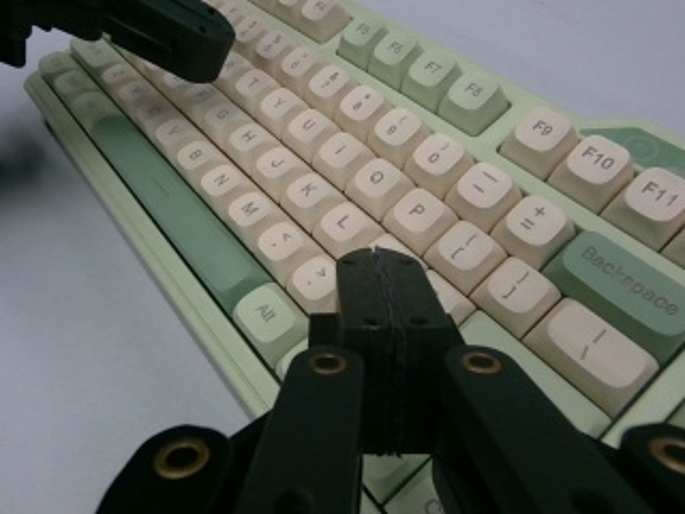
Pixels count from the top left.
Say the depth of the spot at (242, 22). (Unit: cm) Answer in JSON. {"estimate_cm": 21.1}
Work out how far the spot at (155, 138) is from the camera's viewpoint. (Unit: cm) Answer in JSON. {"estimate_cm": 18.9}
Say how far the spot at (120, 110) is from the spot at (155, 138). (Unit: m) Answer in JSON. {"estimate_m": 0.036}
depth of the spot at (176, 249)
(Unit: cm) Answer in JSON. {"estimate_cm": 16.7}
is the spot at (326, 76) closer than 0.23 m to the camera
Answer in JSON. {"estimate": true}
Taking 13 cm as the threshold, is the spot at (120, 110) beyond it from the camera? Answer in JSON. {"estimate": true}
